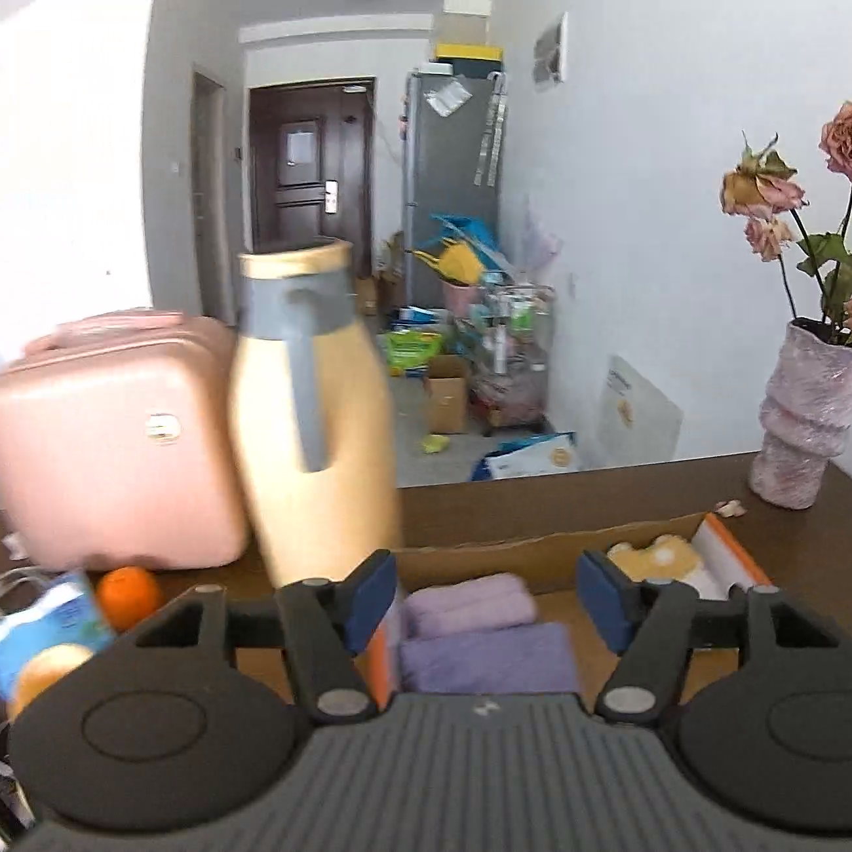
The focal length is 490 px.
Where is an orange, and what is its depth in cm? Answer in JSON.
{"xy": [129, 596], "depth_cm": 34.4}
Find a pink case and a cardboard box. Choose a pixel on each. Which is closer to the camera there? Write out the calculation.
Pink case: pixel (103, 439), depth ≈ 33.0 cm
Cardboard box: pixel (445, 380), depth ≈ 208.9 cm
Comparison: 33.0 < 208.9
Answer: pink case
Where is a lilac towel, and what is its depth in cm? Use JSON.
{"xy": [529, 658], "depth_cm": 35.1}
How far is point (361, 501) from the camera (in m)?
0.388
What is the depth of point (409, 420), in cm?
233.4
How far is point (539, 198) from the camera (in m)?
2.062
